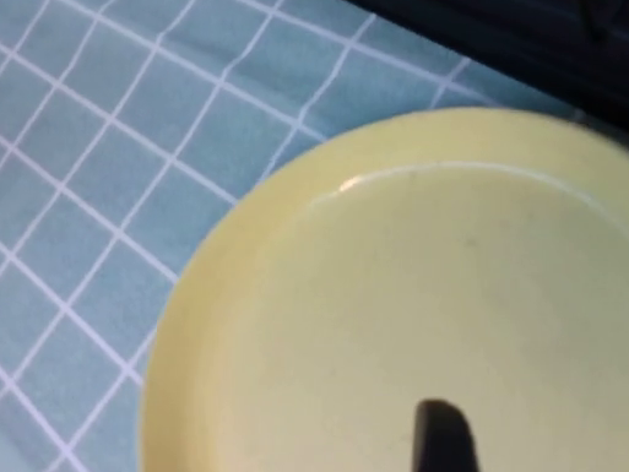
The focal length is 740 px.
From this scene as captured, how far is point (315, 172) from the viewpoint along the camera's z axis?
0.301 m

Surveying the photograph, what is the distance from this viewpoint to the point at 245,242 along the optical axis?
30.8 centimetres

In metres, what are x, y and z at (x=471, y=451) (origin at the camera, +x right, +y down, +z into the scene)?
(0.020, 0.027, 0.094)

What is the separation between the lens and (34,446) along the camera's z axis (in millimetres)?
342

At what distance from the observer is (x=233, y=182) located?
1.099 feet

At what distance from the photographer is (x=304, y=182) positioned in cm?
30.3

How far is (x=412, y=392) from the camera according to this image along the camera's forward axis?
0.264 meters

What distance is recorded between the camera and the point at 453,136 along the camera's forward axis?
0.907 ft

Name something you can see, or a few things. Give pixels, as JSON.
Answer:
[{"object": "plate", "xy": [437, 287]}]

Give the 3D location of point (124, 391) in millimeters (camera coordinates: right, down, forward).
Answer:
(-84, 69, 326)

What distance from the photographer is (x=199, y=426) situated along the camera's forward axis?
29.5 centimetres
